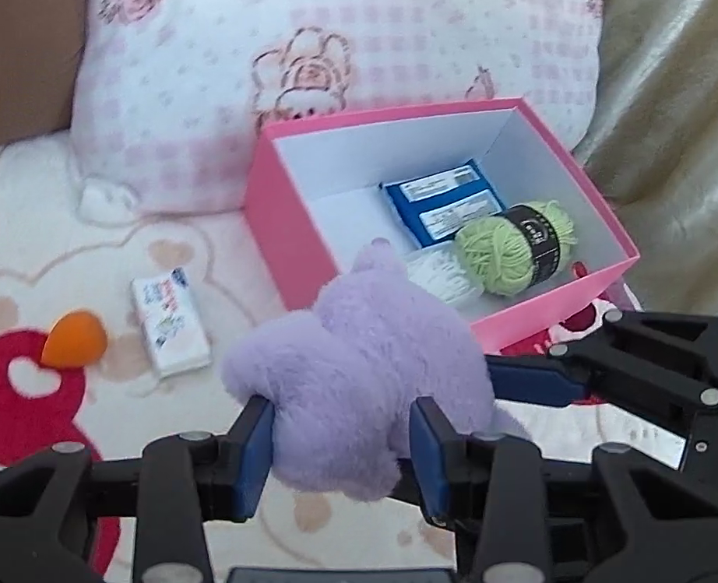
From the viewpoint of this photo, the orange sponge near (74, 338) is 0.382 m away.
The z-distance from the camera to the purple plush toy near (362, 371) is 0.158 m.
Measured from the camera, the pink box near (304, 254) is 0.416 m away.
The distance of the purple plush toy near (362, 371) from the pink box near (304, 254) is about 0.266 m.
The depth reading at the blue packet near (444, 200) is 0.571 m.
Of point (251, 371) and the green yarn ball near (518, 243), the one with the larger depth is the green yarn ball near (518, 243).
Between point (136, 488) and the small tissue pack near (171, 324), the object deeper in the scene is the small tissue pack near (171, 324).
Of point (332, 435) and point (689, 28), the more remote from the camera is point (689, 28).
